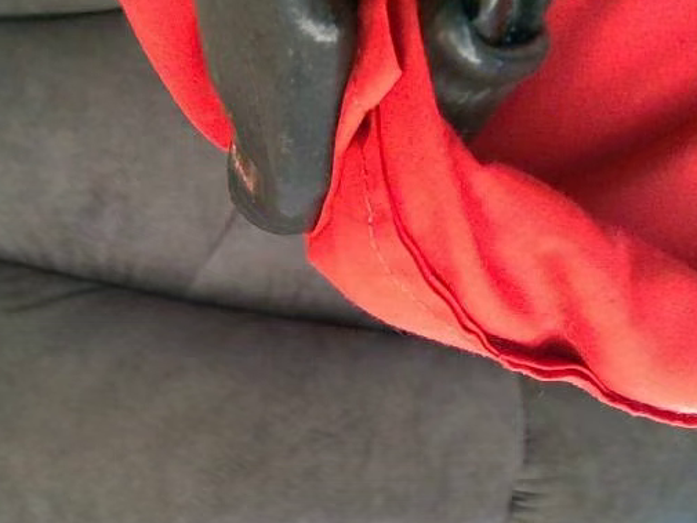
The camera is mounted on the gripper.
does the camera sit more than 1.1m from the surface at [656, 497]
Reply YES or NO. -> NO.
Quick one: depth of the surface at [162, 242]? No need to be exact. -> 0.47m.
What is the depth value of the surface at [452, 13]? No need to be exact. -> 0.06m.
Which lies at a shorter distance from the camera: the surface at [290, 366] or the surface at [469, 255]? -> The surface at [469, 255].
Depth to the surface at [47, 265], please. No need to be exact. -> 0.43m.
Roughly how far is the surface at [452, 13] from the surface at [47, 265] in the actual scene? No need to be exact. -> 0.46m.
